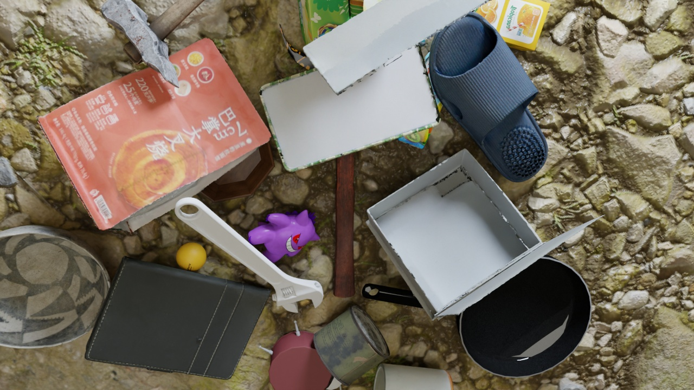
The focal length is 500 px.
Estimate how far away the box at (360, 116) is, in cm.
61.6
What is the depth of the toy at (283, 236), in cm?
68.4
